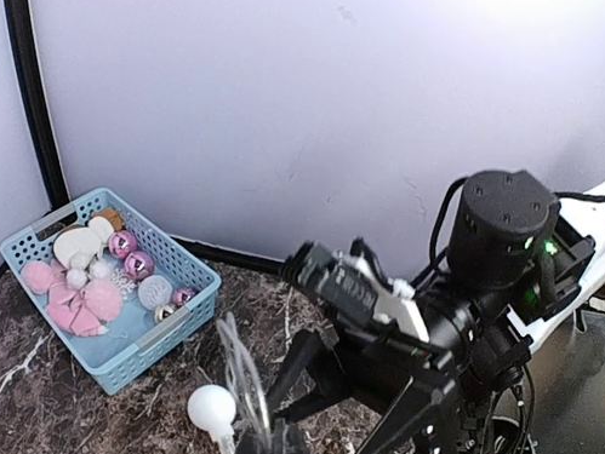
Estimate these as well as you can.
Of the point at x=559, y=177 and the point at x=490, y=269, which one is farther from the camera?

the point at x=559, y=177

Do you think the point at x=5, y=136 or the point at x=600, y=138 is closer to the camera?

the point at x=600, y=138

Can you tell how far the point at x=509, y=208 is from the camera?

approx. 22.5 cm

